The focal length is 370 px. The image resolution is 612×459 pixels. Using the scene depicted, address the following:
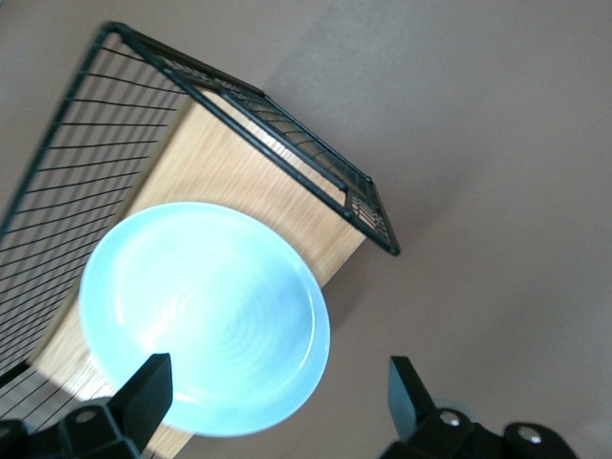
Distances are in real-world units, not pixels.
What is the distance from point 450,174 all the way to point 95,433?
37.3 cm

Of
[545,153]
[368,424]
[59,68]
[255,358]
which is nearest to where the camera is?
[255,358]

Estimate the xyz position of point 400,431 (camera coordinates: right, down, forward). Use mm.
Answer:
(32, 70, 127)

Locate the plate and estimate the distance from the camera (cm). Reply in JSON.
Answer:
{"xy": [207, 316], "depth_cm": 27.1}

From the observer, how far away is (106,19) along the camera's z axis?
1.275 ft

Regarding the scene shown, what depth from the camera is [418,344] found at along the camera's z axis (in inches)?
17.36

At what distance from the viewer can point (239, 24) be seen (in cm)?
37.4

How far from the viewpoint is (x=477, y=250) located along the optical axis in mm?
404

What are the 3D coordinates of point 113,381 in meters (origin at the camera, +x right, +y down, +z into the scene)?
(-0.147, 0.113, 0.277)

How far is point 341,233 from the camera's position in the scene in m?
0.250

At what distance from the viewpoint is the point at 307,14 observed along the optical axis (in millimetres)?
364

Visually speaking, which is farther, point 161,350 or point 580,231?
point 580,231

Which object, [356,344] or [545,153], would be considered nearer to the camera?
[545,153]

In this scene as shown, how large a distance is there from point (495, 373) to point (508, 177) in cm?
23.4

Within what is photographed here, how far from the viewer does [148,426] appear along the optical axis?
0.127 m

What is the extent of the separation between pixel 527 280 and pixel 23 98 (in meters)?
0.605

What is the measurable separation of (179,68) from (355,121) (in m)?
0.238

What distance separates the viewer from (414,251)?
413 mm
